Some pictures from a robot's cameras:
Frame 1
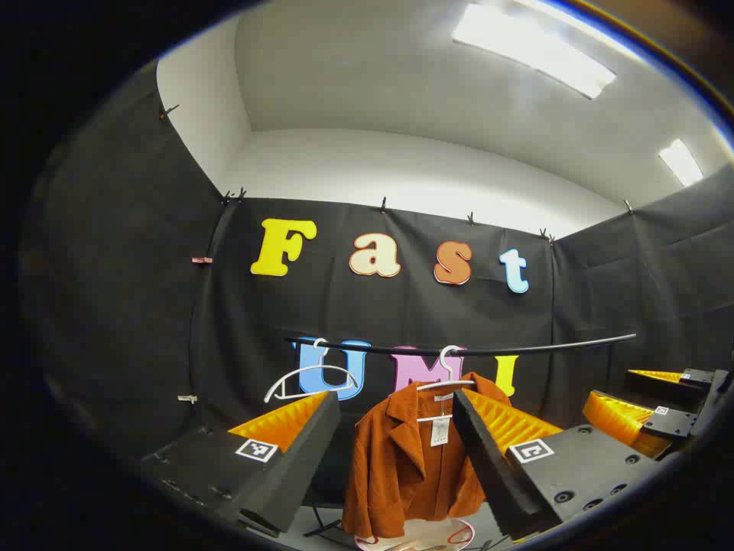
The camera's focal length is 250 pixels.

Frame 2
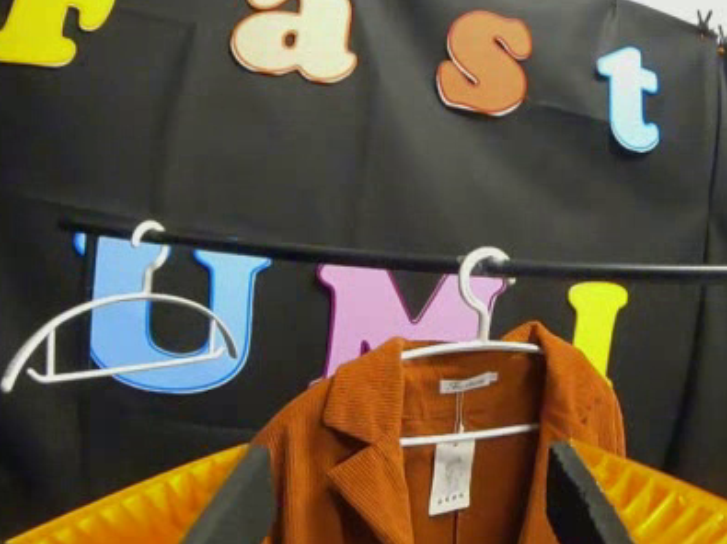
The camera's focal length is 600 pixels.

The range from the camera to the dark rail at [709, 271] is 0.44 m.
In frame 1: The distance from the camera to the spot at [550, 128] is 1.36 m.
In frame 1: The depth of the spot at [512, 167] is 1.88 m.
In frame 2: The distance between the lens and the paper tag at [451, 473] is 0.53 m.
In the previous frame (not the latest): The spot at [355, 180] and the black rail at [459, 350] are 1.68 m apart.
